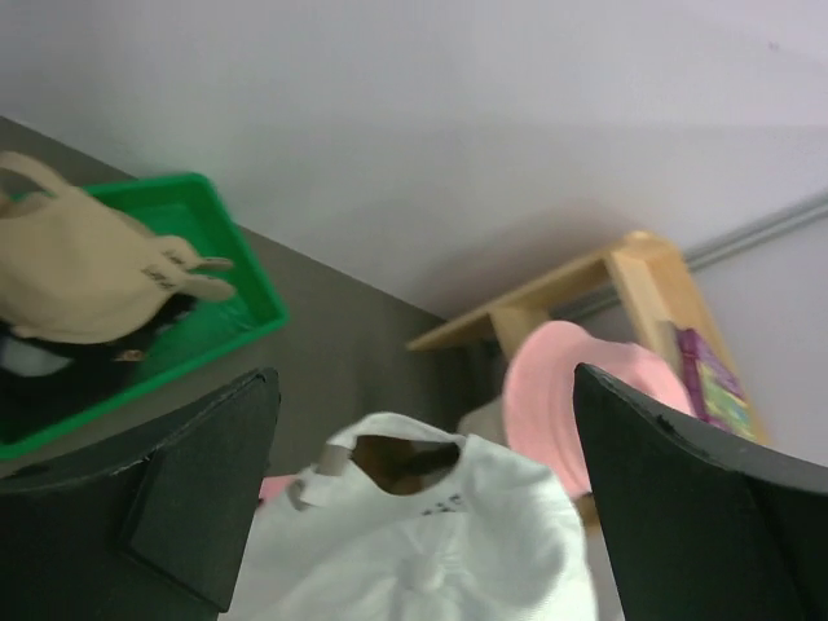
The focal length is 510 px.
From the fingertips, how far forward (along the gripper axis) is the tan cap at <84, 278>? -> The forward distance from the fingertips along the tool axis to the tan cap at <84, 278> is 22.1 centimeters.
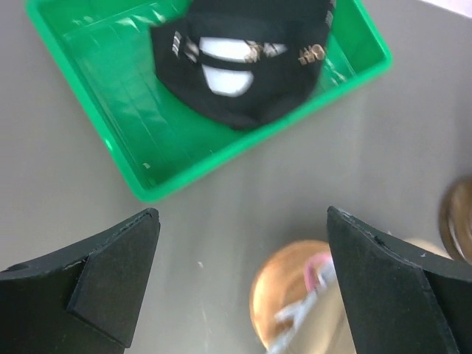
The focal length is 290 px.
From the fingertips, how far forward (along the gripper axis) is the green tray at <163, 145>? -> The forward distance from the fingertips along the tool axis to the green tray at <163, 145> is 18.1 centimeters.
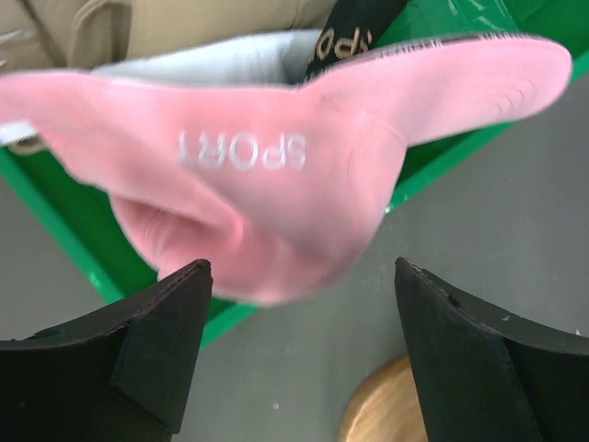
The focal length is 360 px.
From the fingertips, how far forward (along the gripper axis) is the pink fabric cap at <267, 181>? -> The forward distance from the fingertips along the tool axis to the pink fabric cap at <267, 181> is 1.0 centimeters.
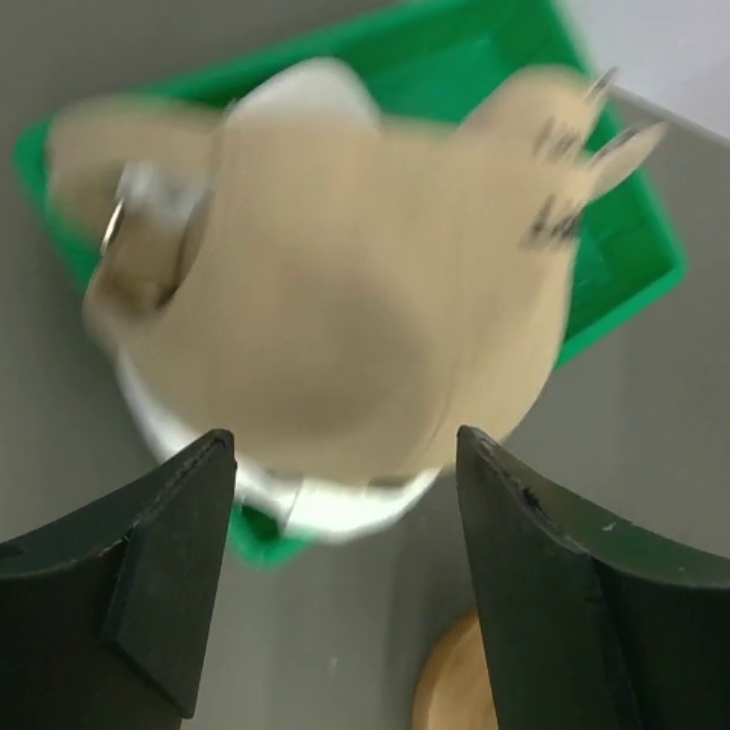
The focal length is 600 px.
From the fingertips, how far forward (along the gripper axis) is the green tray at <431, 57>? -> The forward distance from the fingertips along the tool axis to the green tray at <431, 57> is 37.4 centimeters.
